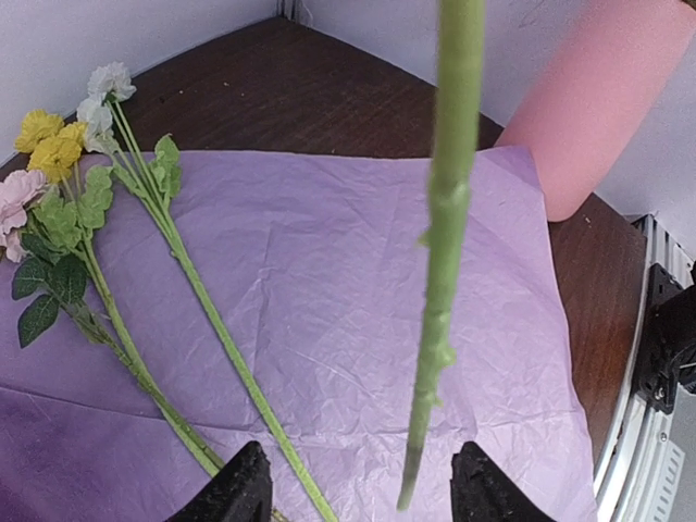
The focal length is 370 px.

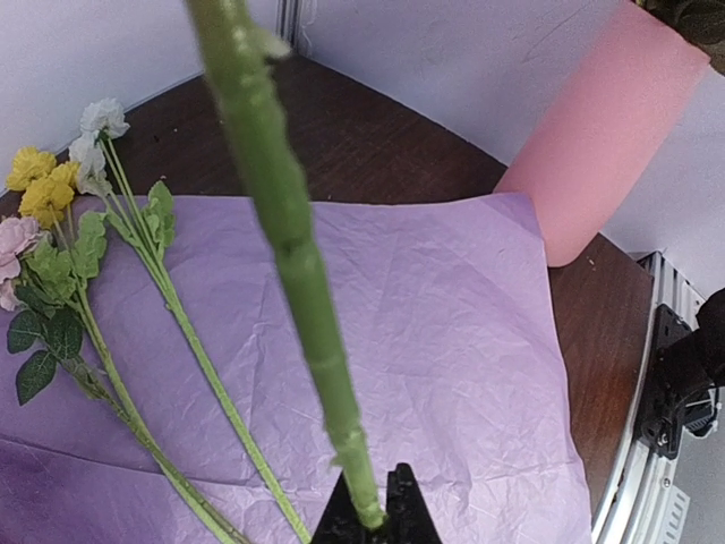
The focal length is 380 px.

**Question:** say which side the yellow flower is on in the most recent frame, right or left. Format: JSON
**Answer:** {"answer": "left"}

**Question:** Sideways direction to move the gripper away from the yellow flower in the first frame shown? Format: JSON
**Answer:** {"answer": "right"}

